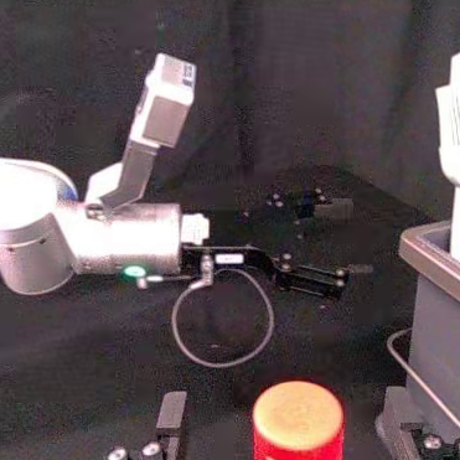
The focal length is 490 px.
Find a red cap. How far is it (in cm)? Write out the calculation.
Position in the image: (299, 425)
Edge pixels: (254, 438), (342, 438)
Span in pixels = 342 − 254 = 88 px
Actual span ≈ 2.7 cm
Depth = focal length × actual span ÷ span in pixels = 490 × 2.7 ÷ 88 = 15.0 cm
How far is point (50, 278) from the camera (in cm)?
38.0
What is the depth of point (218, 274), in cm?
56.3
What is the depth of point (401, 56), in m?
0.818
